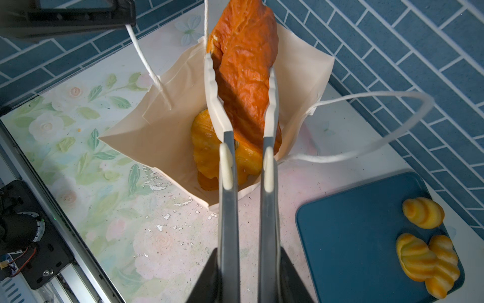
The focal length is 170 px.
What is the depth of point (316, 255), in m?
0.390
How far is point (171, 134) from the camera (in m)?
0.234
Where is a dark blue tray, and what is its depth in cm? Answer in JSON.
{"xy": [352, 225], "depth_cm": 41.7}
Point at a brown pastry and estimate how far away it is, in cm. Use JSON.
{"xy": [439, 284], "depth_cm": 38.1}
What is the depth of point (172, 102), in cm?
20.5
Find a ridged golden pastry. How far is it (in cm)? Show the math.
Pixel: (424, 212)
Edges: (415, 224), (430, 199)
Size in pixels = √((430 - 415)² + (224 - 199)²) = 29 px
Physical size ≈ 6.8 cm
Distance = focal length · physical size / size in pixels = 170 · 6.8 / 29 = 39.9 cm
